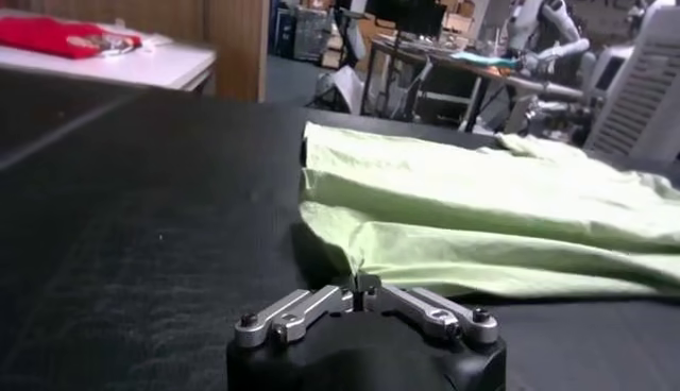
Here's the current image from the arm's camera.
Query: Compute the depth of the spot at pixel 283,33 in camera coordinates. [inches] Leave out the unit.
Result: 243.0
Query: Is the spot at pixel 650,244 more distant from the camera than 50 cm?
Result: no
